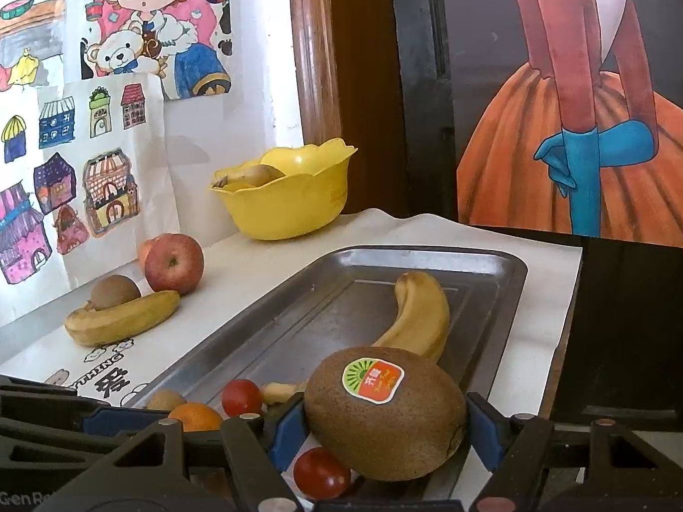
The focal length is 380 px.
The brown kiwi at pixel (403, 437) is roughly 54 millimeters across.
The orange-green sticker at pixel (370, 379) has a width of 19 millimeters.
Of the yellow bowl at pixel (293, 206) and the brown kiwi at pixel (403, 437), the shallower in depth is the brown kiwi.
